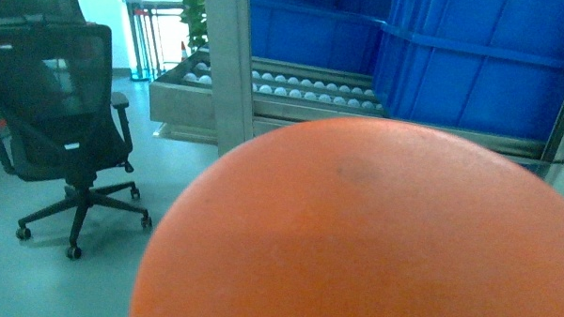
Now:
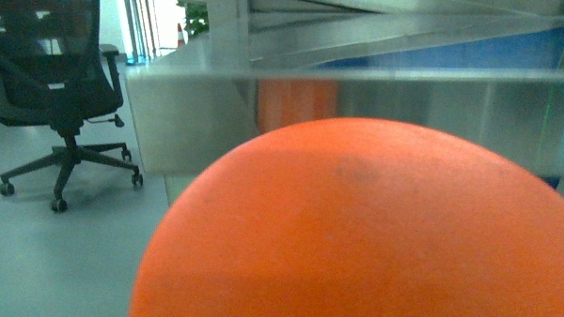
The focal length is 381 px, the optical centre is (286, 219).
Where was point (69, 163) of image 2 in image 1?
[82, 209]
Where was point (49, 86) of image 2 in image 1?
[65, 147]
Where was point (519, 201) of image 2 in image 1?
on the gripper
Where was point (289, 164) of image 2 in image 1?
moved
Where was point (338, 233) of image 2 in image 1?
moved
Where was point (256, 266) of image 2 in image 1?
moved
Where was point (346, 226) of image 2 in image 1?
moved
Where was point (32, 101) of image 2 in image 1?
[49, 160]
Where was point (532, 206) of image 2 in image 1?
on the gripper
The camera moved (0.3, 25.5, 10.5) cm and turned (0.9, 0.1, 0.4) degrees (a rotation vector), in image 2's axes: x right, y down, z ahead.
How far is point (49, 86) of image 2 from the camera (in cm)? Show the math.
Same point in image 1: (65, 147)
Lens distortion: small
With the camera's turn undone = (65, 147) rotated by (-0.9, -0.1, -0.4) degrees = (64, 155)
Shift in y = 155 − 86 = 69 px
Pixels from centre = 155 − 219 = -64 px
Depth = (focal length × move down − pixels from centre × move ahead) ÷ shift = (381 × 25.5 − (-64) × 10.5) ÷ 69 = (9715.5 − (-672)) ÷ 69 = 10387.5 ÷ 69 = 150.5 cm
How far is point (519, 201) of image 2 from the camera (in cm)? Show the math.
Same point in image 1: it moves with the camera, so can't triangulate
Estimated depth ≈ 6.8 cm
